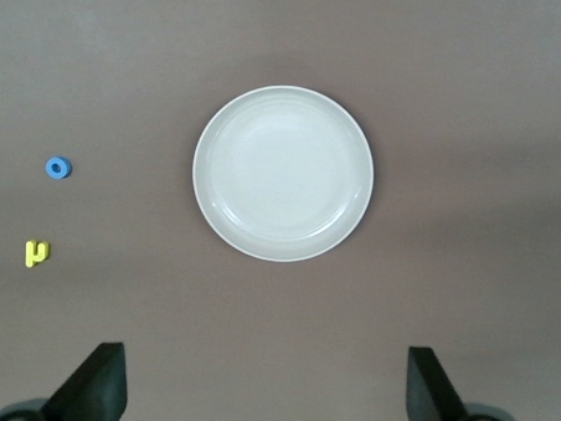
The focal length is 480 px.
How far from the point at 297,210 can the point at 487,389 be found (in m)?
0.339

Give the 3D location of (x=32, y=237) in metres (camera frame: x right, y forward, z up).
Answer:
(-0.300, 0.597, -0.032)

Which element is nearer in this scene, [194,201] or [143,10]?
[143,10]

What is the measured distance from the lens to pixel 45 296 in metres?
0.618

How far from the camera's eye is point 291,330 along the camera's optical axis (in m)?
0.608

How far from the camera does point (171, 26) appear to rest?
1.688ft

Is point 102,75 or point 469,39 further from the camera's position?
point 102,75

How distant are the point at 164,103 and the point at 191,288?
0.226 metres

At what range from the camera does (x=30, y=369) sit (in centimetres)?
65.1

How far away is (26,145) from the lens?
564 millimetres

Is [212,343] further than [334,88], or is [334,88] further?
[212,343]

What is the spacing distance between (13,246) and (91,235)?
0.101 meters

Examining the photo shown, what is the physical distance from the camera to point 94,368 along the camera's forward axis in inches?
5.32

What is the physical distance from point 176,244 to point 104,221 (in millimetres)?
90

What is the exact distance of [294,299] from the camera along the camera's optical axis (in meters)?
0.596

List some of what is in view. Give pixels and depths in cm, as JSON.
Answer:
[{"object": "beige plate", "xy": [283, 174], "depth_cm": 54.7}]

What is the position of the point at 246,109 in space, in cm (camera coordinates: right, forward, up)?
(-3.7, 52.3, 11.0)

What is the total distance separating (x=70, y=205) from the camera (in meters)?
0.581
